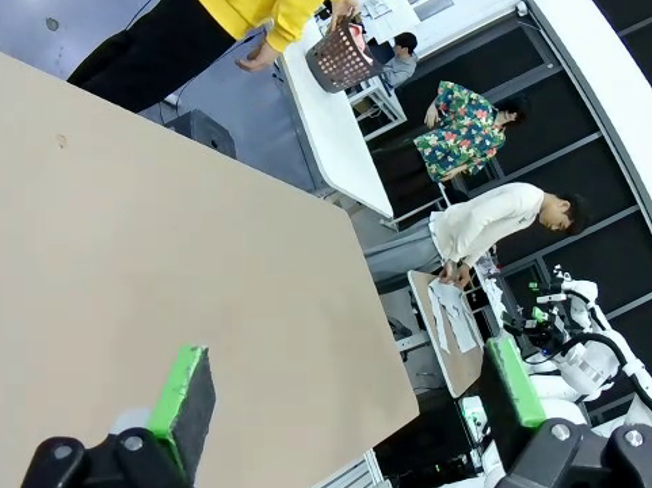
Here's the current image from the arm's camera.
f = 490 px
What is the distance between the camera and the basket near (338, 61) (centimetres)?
166.0
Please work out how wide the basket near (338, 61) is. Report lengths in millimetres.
184
